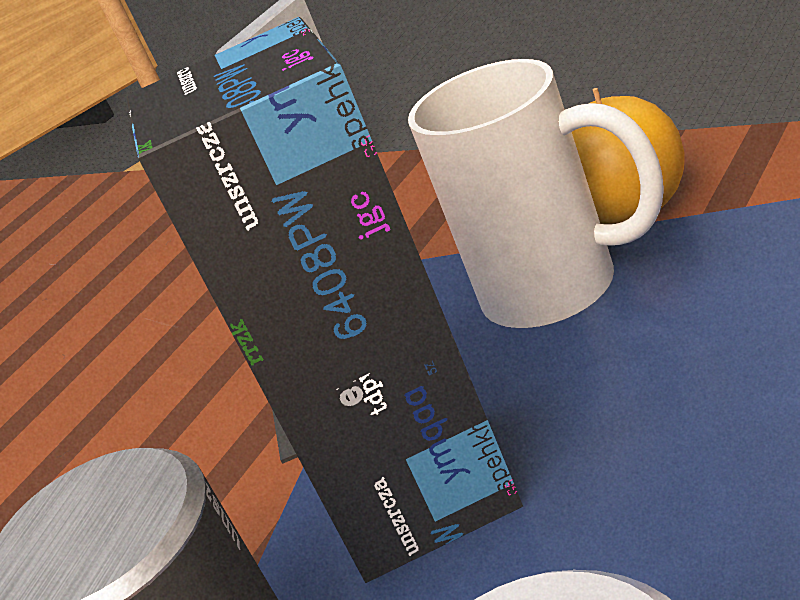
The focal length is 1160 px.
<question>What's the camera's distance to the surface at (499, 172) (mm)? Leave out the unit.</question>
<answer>501</answer>
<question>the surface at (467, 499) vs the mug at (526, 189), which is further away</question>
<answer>mug at (526, 189)</answer>
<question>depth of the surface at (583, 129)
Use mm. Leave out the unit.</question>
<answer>562</answer>
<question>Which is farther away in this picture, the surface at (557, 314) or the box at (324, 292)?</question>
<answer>surface at (557, 314)</answer>
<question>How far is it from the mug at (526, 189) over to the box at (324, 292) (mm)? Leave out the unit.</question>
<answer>153</answer>
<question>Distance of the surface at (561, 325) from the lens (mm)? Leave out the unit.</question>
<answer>538</answer>
